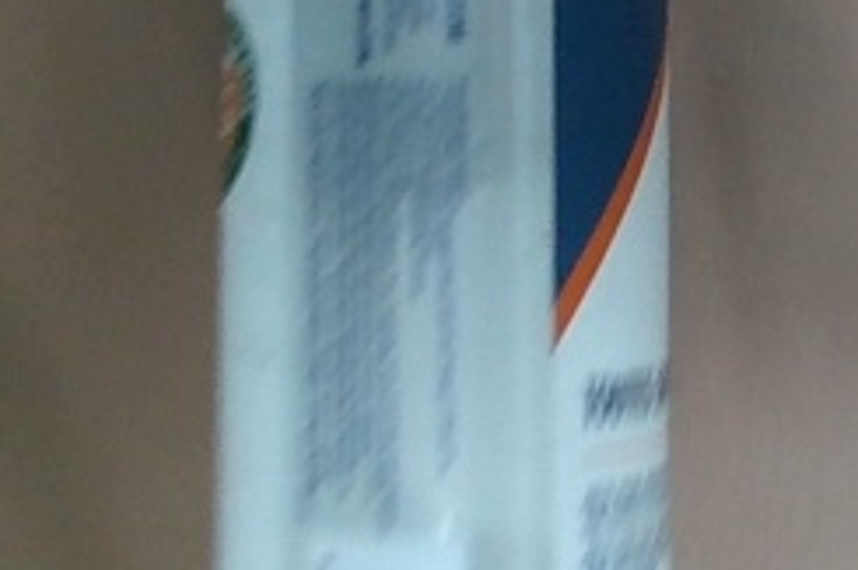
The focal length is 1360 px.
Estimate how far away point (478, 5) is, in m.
0.167
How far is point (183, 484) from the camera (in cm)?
27.6
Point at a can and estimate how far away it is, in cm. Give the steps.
Pixel: (443, 176)
Edges: (225, 178), (667, 178)
Size in pixels = 667 - 225 = 442 px
Actual size ≈ 5.8 cm
Depth = focal length · actual size / size in pixels = 1360 · 5.8 / 442 = 17.8 cm
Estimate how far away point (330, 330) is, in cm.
16.7
